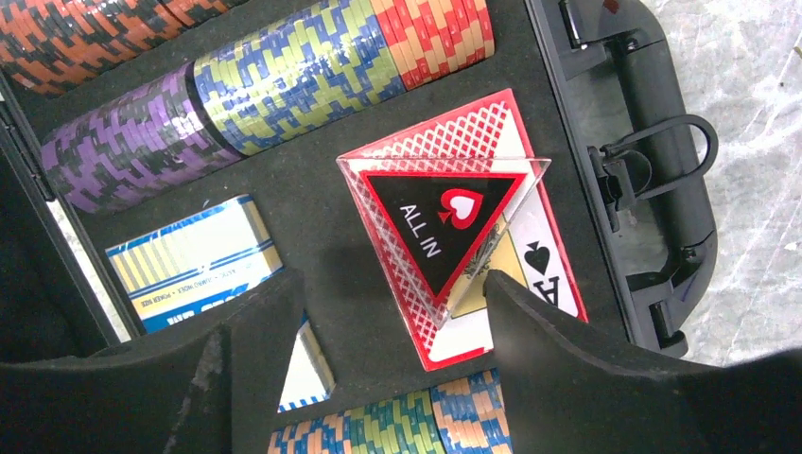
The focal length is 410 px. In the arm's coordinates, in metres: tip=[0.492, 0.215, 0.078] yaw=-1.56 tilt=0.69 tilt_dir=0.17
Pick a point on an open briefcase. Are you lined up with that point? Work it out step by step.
Open briefcase: pixel (652, 190)
Spot straight below the gripper: (394, 272)
Offset right in the picture ~ 0.103 m
Offset up in the picture ~ 0.029 m
Picture right, in the arm's axes = (cos(yaw), sin(yaw)) = (cos(-1.56), sin(-1.56)) = (0.011, -1.000)
Picture up, in the arm's axes = (-sin(yaw), cos(yaw)) = (1.000, 0.011)
Move = offset right * picture right + offset up * picture up = 0.103 * (0.011, -1.000) + 0.029 * (1.000, 0.011) = (0.030, -0.103) m
Goal = tip + move = (0.492, 0.215) + (0.030, -0.103) = (0.522, 0.112) m
Length of the move = sqrt(0.030**2 + (-0.103)**2) = 0.107 m
Lined up (within 0.02 m)? 0.107 >= 0.02, so no
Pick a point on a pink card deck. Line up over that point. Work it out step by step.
Pink card deck: pixel (464, 123)
Spot straight below the gripper: (394, 272)
Offset right in the picture ~ 0.025 m
Offset up in the picture ~ 0.055 m
Picture right, in the arm's axes = (cos(yaw), sin(yaw)) = (cos(-1.56), sin(-1.56)) = (0.011, -1.000)
Picture up, in the arm's axes = (-sin(yaw), cos(yaw)) = (1.000, 0.011)
Move = offset right * picture right + offset up * picture up = 0.025 * (0.011, -1.000) + 0.055 * (1.000, 0.011) = (0.055, -0.024) m
Goal = tip + move = (0.492, 0.215) + (0.055, -0.024) = (0.547, 0.191) m
Length of the move = sqrt(0.055**2 + (-0.024)**2) = 0.060 m
Lined up before moving (within 0.02 m)? 0.060 >= 0.02, so no
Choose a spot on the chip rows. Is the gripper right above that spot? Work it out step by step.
Chip rows: pixel (284, 85)
Spot straight below the gripper: (394, 272)
Offset right in the picture ~ -0.035 m
Offset up in the picture ~ 0.066 m
Picture right, in the arm's axes = (cos(yaw), sin(yaw)) = (cos(-1.56), sin(-1.56)) = (0.011, -1.000)
Picture up, in the arm's axes = (-sin(yaw), cos(yaw)) = (1.000, 0.011)
Move = offset right * picture right + offset up * picture up = -0.035 * (0.011, -1.000) + 0.066 * (1.000, 0.011) = (0.066, 0.036) m
Goal = tip + move = (0.492, 0.215) + (0.066, 0.036) = (0.558, 0.251) m
Length of the move = sqrt(0.066**2 + 0.036**2) = 0.075 m
Lined up (within 0.02 m)? 0.075 >= 0.02, so no
